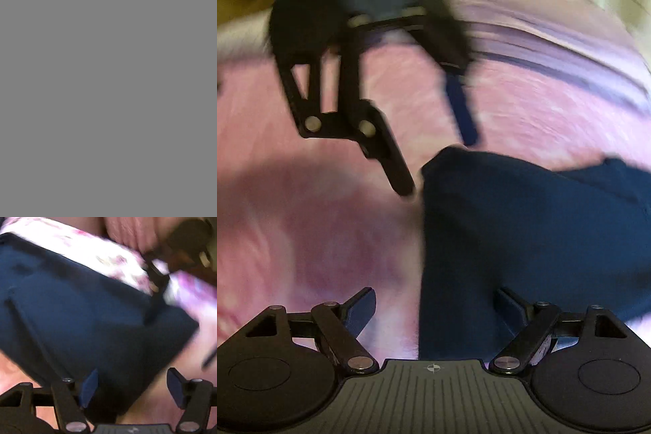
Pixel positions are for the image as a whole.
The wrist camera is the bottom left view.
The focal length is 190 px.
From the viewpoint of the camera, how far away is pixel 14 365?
30.6 centimetres

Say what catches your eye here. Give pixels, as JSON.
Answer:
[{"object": "navy garment", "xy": [71, 314]}]

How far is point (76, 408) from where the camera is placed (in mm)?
75

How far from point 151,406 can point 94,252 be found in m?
0.321

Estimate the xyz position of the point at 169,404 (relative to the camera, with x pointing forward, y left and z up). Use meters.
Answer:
(0.218, -0.075, -0.100)

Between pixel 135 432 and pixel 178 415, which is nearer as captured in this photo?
pixel 135 432

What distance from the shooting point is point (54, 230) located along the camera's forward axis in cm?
50.2

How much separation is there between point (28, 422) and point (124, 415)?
0.190 m

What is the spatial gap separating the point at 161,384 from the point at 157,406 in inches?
1.16

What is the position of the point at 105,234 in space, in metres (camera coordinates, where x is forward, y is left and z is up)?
(1.212, 0.036, 0.625)

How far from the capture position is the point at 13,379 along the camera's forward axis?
292 millimetres

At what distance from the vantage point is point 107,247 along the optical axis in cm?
40.0

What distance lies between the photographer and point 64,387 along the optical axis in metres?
0.093

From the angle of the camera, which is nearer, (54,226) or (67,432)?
(67,432)

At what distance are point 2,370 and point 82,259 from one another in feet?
0.890

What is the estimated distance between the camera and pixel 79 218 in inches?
40.46

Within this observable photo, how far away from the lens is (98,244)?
1.341 feet
